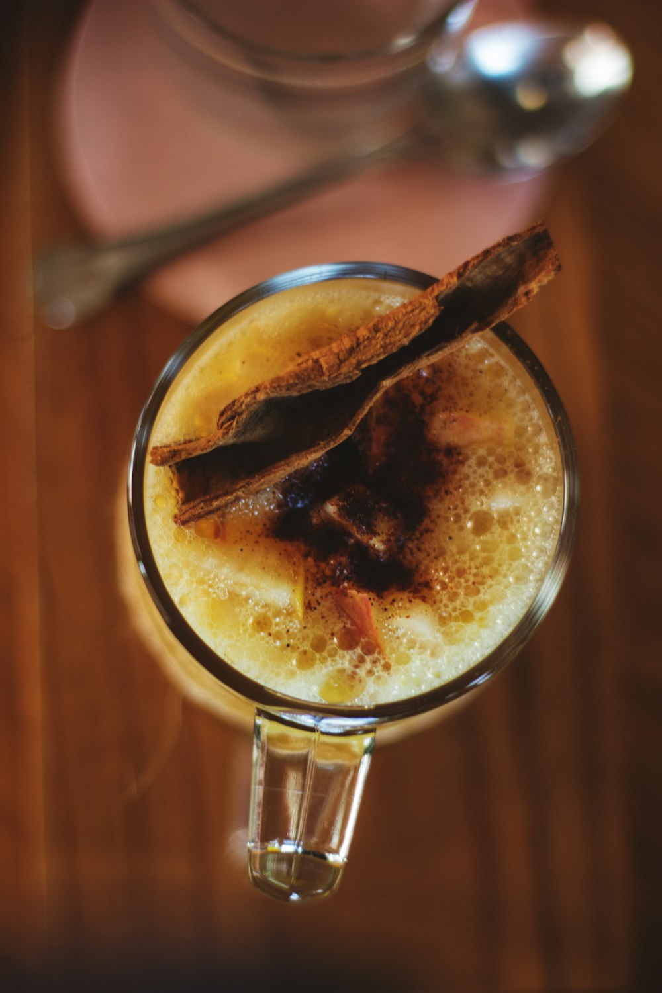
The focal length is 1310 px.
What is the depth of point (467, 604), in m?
0.231
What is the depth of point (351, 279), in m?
0.236
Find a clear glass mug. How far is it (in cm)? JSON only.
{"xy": [302, 730], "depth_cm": 22.7}
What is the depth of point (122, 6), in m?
0.291
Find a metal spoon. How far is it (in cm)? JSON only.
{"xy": [455, 126], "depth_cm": 30.1}
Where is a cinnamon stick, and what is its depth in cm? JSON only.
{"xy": [349, 378], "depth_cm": 21.4}
